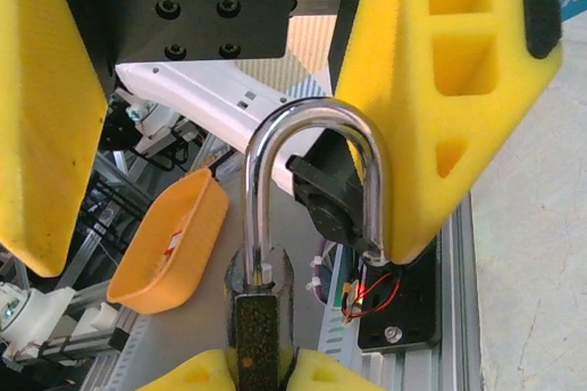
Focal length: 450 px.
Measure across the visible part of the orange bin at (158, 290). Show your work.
Physical size ≈ 24.0 cm
Opposite edges: (139, 312), (209, 172)
Size in pixels = √((209 - 139)² + (312 - 172)²) = 157 px
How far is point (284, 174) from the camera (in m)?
0.348
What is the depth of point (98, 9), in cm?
11.3
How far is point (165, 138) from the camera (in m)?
1.300
